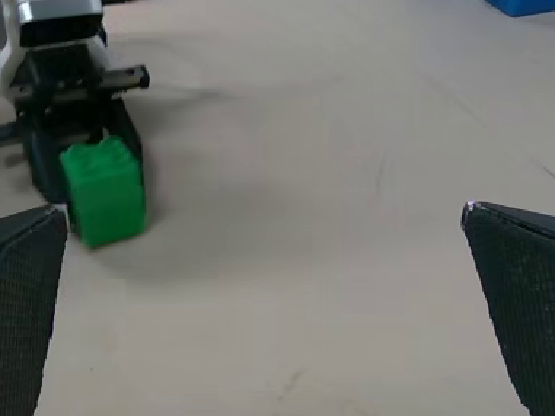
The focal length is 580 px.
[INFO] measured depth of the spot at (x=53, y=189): 28.7 cm
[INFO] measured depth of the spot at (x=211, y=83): 40.8 cm
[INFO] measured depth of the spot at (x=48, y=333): 8.9 cm
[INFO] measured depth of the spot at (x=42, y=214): 8.9 cm
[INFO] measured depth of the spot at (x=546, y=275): 8.3 cm
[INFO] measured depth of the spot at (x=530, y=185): 34.3 cm
